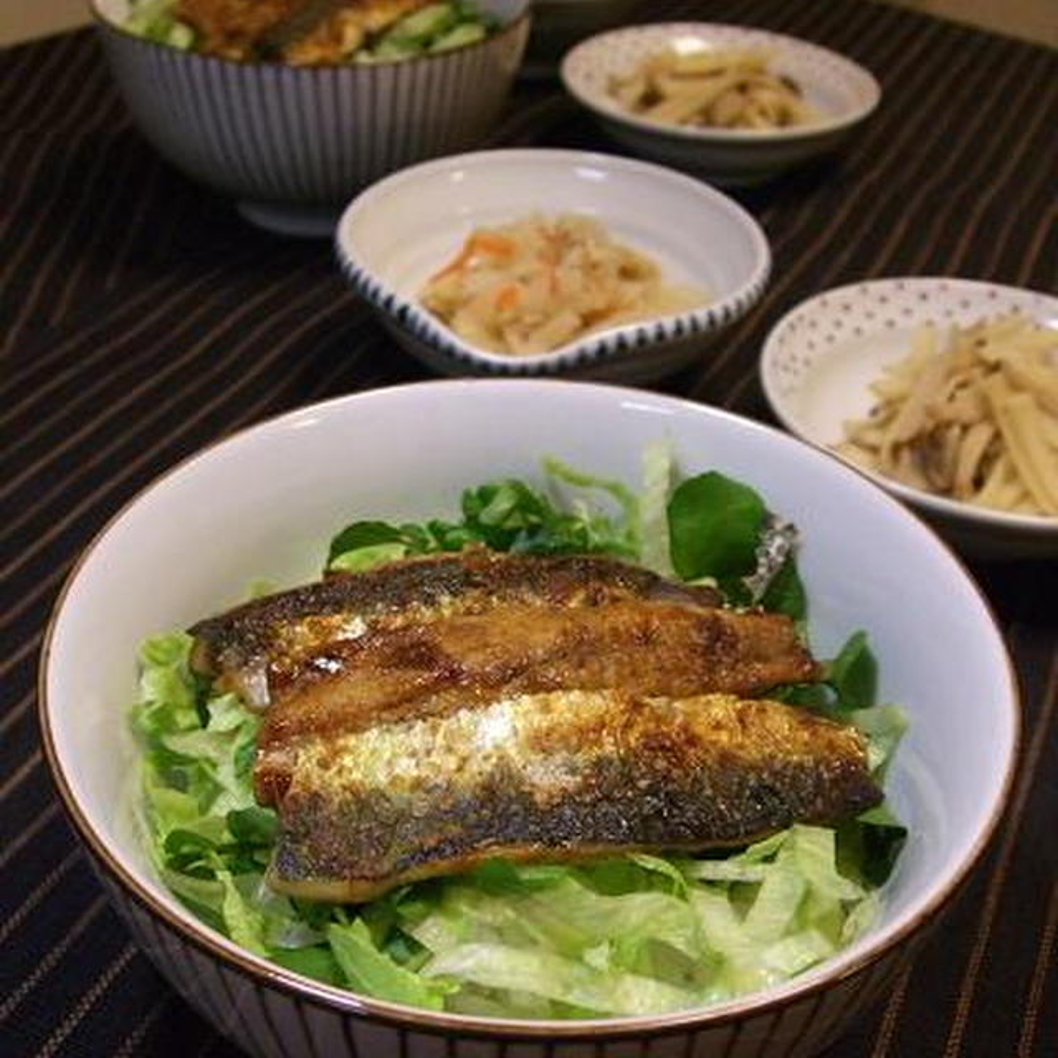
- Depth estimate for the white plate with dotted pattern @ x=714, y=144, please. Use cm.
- 60.4 centimeters
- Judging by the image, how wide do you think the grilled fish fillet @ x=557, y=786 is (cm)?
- 2.6 centimeters
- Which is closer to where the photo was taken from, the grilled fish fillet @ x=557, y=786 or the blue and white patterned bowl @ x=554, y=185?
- The grilled fish fillet
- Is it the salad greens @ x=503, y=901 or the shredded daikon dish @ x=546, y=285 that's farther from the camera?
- The shredded daikon dish
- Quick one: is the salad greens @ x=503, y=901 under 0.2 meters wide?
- Yep
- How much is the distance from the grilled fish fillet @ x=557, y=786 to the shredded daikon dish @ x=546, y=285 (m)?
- 0.199 meters
